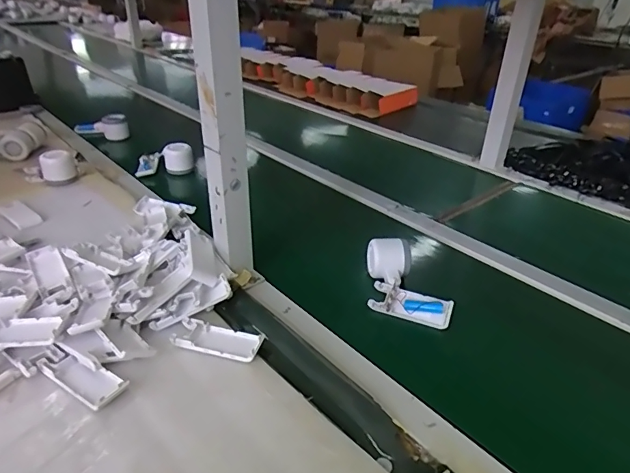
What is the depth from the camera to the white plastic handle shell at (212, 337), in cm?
53.4
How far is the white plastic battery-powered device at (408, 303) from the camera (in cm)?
62.3
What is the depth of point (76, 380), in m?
0.471
